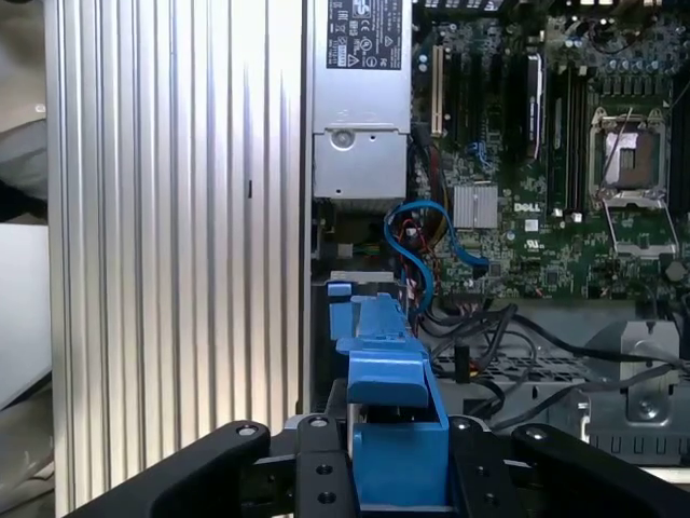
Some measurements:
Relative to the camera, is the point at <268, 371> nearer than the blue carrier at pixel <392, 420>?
no
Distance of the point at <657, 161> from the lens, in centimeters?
42.7
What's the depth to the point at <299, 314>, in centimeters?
28.7
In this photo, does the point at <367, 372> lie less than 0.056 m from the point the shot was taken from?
no
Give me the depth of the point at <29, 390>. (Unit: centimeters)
49.7
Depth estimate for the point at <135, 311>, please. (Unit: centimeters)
45.1
